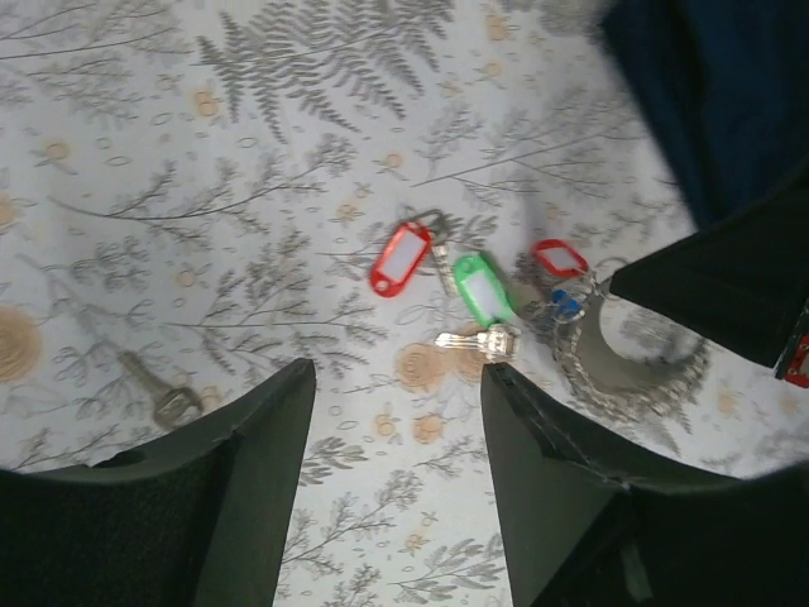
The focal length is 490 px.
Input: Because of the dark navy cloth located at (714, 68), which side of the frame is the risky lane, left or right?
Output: right
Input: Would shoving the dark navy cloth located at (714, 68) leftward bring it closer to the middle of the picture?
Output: yes
